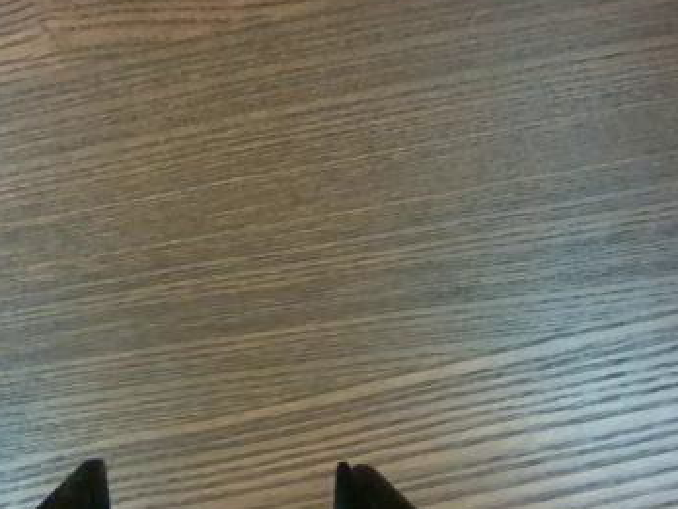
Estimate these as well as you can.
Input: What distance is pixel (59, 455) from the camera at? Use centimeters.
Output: 20.1 centimeters, roughly.
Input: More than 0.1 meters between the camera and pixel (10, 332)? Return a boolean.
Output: True
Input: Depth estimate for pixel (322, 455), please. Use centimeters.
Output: 21.8 centimeters, roughly.
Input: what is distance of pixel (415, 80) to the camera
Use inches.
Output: It's roughly 7.7 inches from the lens.
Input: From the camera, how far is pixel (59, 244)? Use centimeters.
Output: 18.5 centimeters or so.
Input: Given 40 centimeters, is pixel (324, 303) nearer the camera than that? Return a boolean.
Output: True
